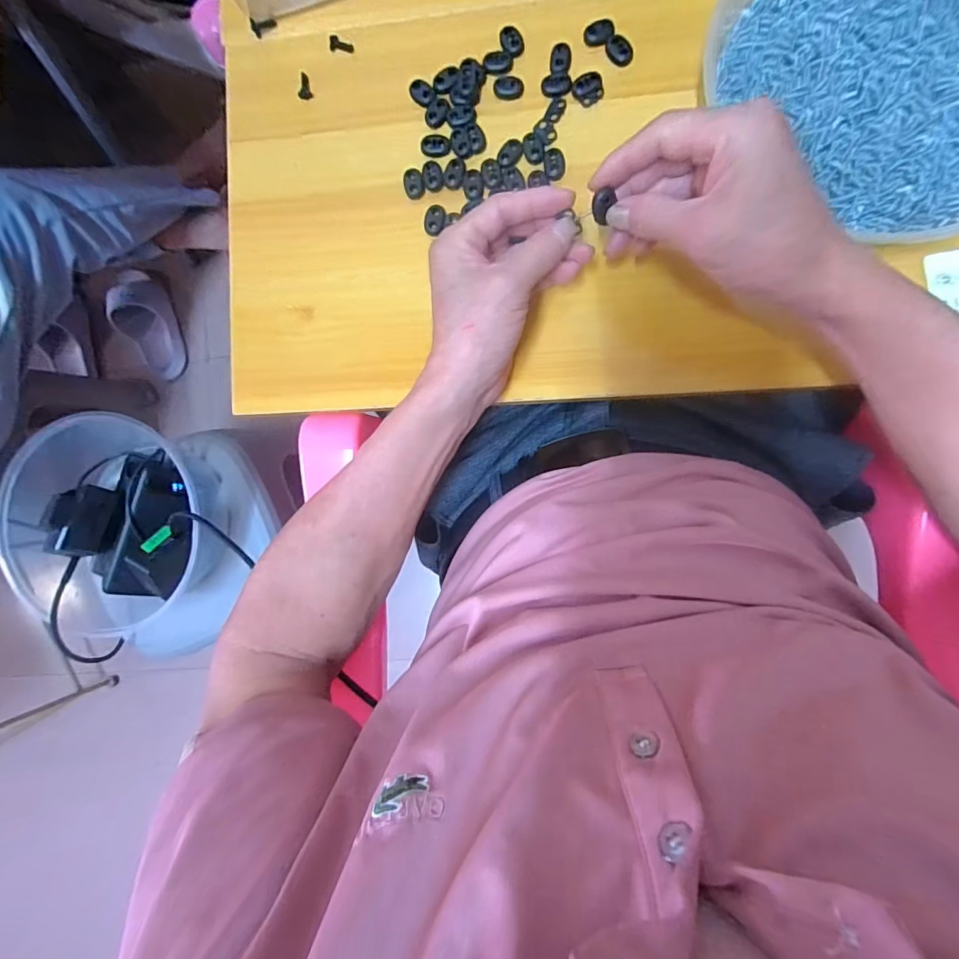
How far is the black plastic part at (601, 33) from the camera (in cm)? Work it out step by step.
Edges: (583, 33), (614, 33)
Physical size across the view ≈ 2.2 cm
Size in pixels = 614 - 583 = 31 px
Focal length ≈ 460 px
Distance = focal length × physical size / size in pixels = 460 × 2.2 / 31 = 32.6 cm
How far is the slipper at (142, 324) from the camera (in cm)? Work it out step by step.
Edges: (116, 279), (187, 363)
Physical size across the view ≈ 21.4 cm
Size in pixels = √((187 - 116)² + (363 - 279)²) = 110 px
Distance = focal length × physical size / size in pixels = 460 × 21.4 / 110 = 89.5 cm
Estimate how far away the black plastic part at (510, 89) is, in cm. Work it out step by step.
Edges: (493, 87), (523, 87)
Physical size across the view ≈ 2.3 cm
Size in pixels = 523 - 493 = 30 px
Distance = focal length × physical size / size in pixels = 460 × 2.3 / 30 = 35.3 cm
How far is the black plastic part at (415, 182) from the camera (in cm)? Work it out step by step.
Edges: (414, 168), (414, 200)
Physical size across the view ≈ 2.4 cm
Size in pixels = 200 - 168 = 32 px
Distance = focal length × physical size / size in pixels = 460 × 2.4 / 32 = 34.5 cm
